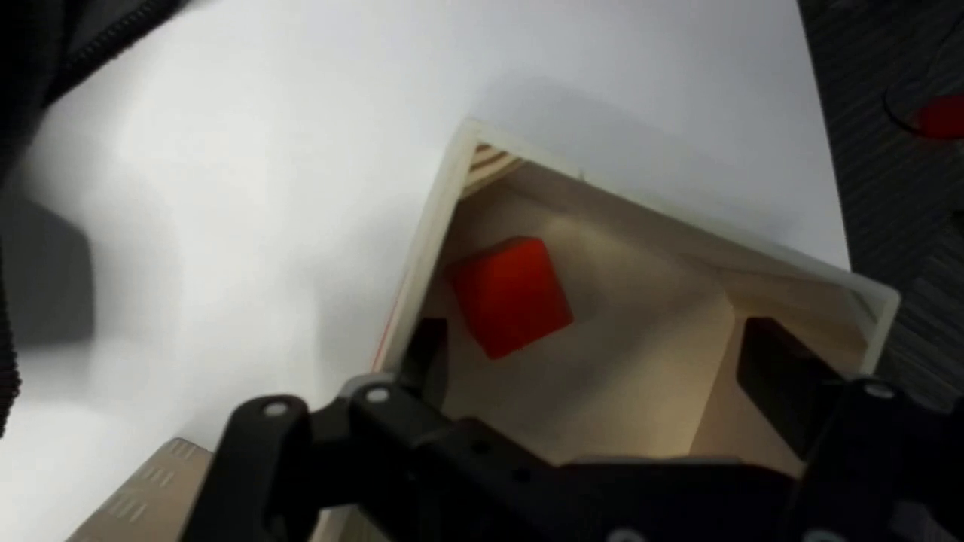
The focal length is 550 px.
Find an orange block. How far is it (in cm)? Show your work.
Pixel: (517, 297)
Edges: (490, 248), (529, 343)
Span in pixels = √((529 − 490)² + (343 − 248)²) = 103 px
Actual span ≈ 3.4 cm
Depth = focal length × actual span / span in pixels = 550 × 3.4 / 103 = 18.2 cm
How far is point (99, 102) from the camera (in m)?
0.172
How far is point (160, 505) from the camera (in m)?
0.149
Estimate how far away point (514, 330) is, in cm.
18.3
